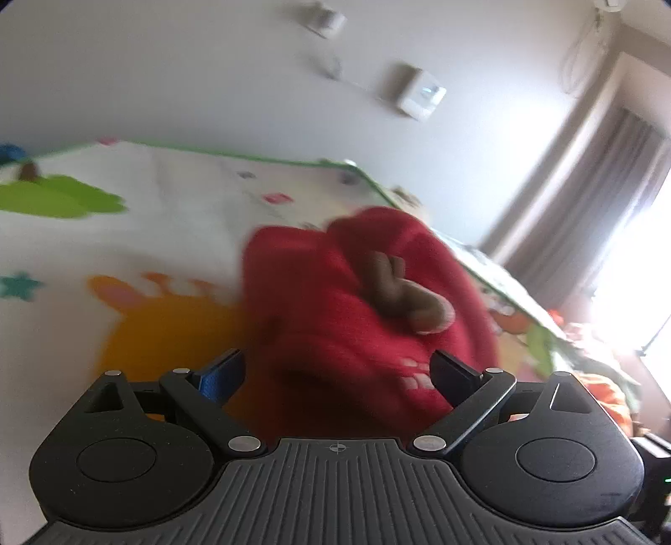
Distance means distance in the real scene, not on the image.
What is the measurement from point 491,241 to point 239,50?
161.8cm

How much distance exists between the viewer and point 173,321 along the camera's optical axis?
8.40 inches

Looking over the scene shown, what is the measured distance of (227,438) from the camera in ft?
0.205

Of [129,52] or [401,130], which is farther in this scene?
[401,130]

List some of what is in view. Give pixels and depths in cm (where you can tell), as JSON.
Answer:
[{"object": "wall switch", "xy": [422, 94], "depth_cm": 87.2}, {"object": "plain white wall", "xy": [210, 75], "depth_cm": 61.8}, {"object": "bright window", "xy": [641, 285]}]

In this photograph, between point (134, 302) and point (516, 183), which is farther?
point (516, 183)

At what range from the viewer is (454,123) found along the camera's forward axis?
3.370 ft

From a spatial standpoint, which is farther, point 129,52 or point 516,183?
point 516,183

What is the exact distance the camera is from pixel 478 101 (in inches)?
39.30

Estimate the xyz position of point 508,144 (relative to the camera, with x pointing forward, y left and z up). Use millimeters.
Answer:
(1224, -813, 628)

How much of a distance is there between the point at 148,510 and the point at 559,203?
255.6 centimetres

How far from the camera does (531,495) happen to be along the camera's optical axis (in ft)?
0.132

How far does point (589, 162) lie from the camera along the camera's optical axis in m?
1.673

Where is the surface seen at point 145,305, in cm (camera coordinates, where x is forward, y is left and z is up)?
(21.2, 14.9, -2.2)

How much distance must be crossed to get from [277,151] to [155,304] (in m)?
0.737

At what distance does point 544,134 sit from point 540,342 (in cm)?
138.8

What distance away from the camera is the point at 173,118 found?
2.120 feet

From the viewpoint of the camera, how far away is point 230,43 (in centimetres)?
58.0
